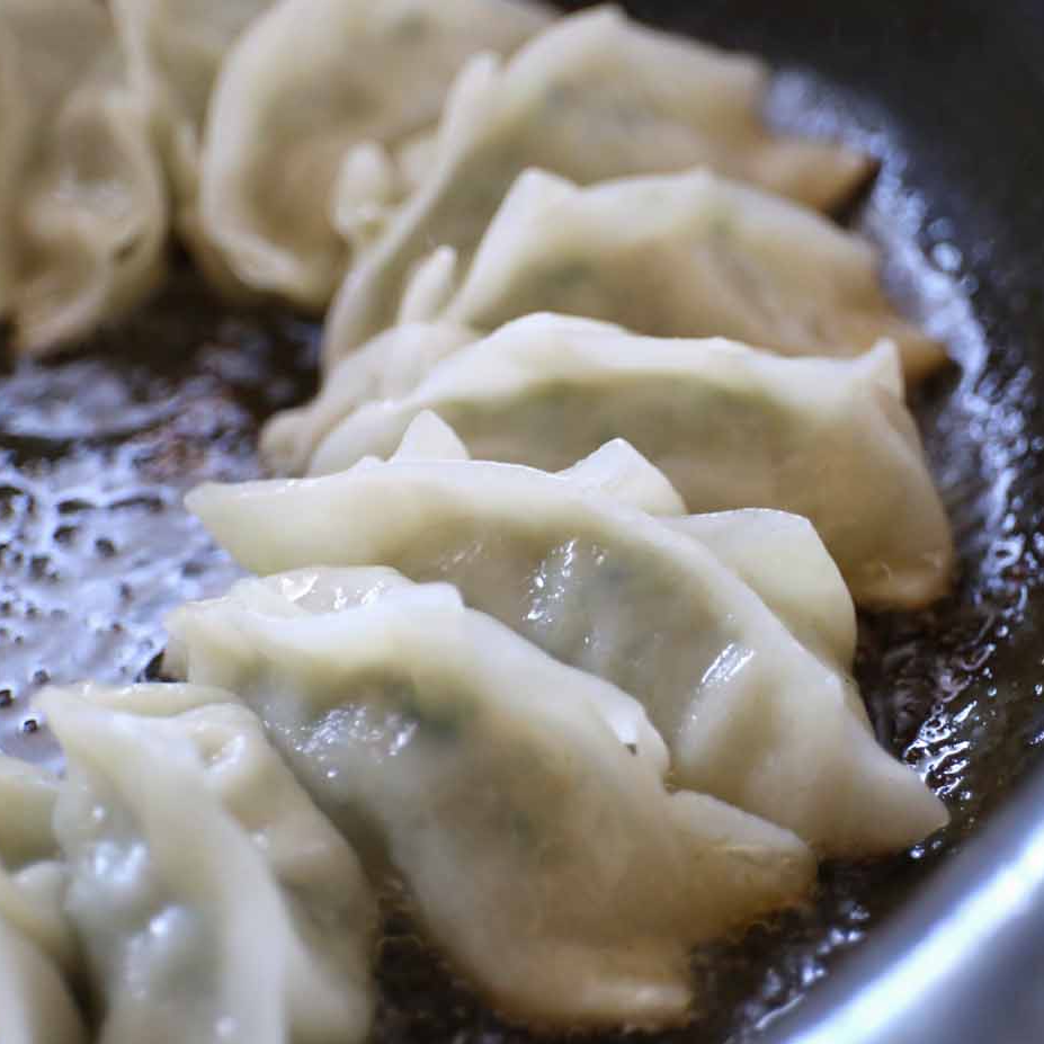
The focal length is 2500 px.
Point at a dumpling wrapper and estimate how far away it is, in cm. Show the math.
Location: (624, 613)
Edges: (204, 487), (944, 811)
Span in the image = √((944 − 204)² + (811 − 487)²) = 808 px
Real span ≈ 8.0 cm
Depth = focal length × real span ÷ span in the image = 2500 × 8.0 ÷ 808 = 24.8 cm
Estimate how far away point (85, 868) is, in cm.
23.1
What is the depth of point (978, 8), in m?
0.305
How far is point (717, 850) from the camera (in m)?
0.236
